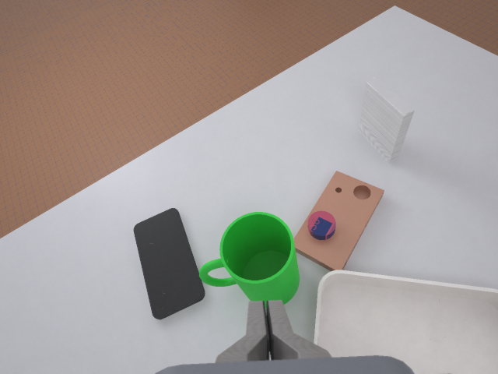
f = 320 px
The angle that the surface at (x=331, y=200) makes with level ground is 0 degrees.
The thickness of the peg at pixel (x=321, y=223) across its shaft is 4 cm.
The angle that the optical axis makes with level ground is 57 degrees.
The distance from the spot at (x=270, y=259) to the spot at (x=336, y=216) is 11 cm.
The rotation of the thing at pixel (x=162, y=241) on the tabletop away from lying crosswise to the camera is 67 degrees.
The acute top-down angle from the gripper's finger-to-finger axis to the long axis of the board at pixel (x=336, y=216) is 53 degrees.
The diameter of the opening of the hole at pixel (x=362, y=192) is 2 cm.
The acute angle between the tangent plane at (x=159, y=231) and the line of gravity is 90 degrees.
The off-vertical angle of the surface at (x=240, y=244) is 0 degrees.
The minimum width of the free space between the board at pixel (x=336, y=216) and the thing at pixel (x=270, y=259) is 1 cm.
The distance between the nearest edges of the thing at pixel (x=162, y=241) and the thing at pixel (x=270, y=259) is 3 cm.
